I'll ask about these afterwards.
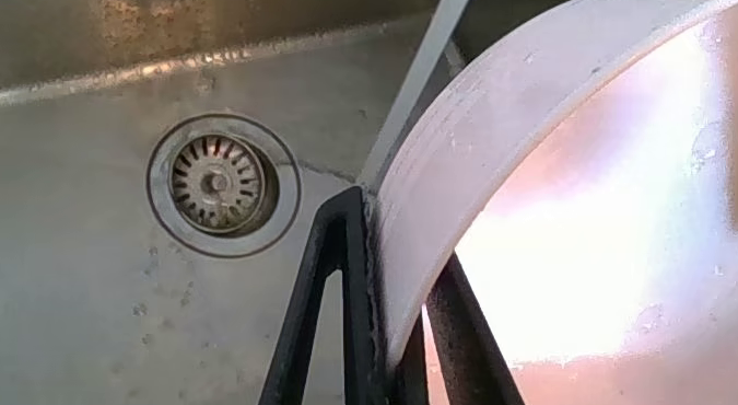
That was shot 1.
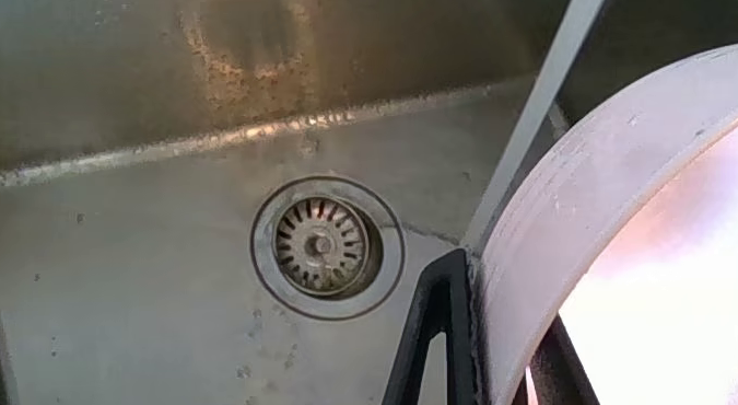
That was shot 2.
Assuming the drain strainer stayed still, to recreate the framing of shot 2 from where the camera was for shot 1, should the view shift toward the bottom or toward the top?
toward the top
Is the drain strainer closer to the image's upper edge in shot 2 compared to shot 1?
no
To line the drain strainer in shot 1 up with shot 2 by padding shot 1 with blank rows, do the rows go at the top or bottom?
top
